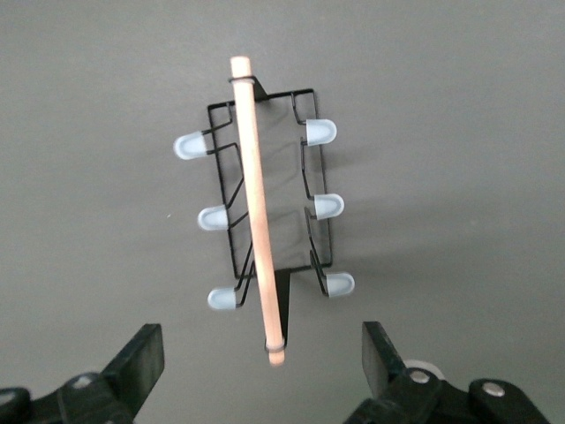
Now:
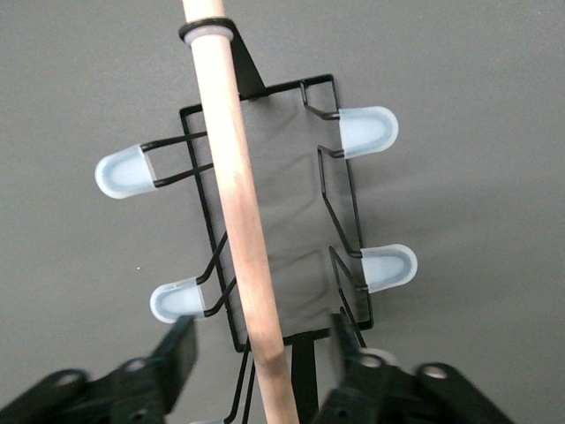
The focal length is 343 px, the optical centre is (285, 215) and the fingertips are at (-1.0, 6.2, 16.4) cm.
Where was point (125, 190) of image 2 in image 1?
[190, 155]
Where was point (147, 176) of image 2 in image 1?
[203, 148]
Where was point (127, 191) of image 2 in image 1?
[191, 155]
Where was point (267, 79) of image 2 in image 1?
[268, 89]
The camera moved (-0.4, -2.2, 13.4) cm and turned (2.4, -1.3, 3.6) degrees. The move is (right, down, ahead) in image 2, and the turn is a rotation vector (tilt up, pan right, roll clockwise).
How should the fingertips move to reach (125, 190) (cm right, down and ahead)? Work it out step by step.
Match in image 1: (190, 155)
Lens distortion: small
Corrected for the turn = (190, 155) rotated by (-2.4, 1.3, -3.6) degrees = (196, 176)
Disparity in x = 196 - 125 = 71 px
Pixels from centre = 196 - 285 = -89 px
Depth = (focal length × move right - pixels from centre × move ahead) / disparity = (343 × (-0.4) - (-89) × 13.4) / 71 = (-137.2 - (-1192.6)) / 71 = 1055.4 / 71 = 14.9 cm
Right of the camera = (x - centre x) × depth / focal length = (125 - 285) × 14.9 / 343 = -7.0 cm
Down from the camera = (y - centre y) × depth / focal length = (190 - 215) × 14.9 / 343 = -1.1 cm
From the fingertips = (right, down, depth) - fingertips = (-7.0, -1.1, 14.9) - (-1.0, 6.2, 16.4) = (-6.0, -7.3, -1.5) cm
Between the fingers? no
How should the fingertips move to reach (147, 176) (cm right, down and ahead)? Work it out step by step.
Match in image 1: (203, 148)
Lens distortion: small
Corrected for the turn = (203, 148) rotated by (-2.4, 1.3, -3.6) degrees = (208, 168)
Disparity in x = 208 - 147 = 61 px
Pixels from centre = 208 - 285 = -77 px
Depth = (focal length × move right - pixels from centre × move ahead) / disparity = (343 × (-0.4) - (-77) × 13.4) / 61 = (-137.2 - (-1031.8)) / 61 = 894.6 / 61 = 14.7 cm
Right of the camera = (x - centre x) × depth / focal length = (147 - 285) × 14.7 / 343 = -5.9 cm
Down from the camera = (y - centre y) × depth / focal length = (176 - 215) × 14.7 / 343 = -1.7 cm
From the fingertips = (right, down, depth) - fingertips = (-5.9, -1.7, 14.7) - (-1.0, 6.2, 16.4) = (-4.9, -7.9, -1.7) cm
Between the fingers? no
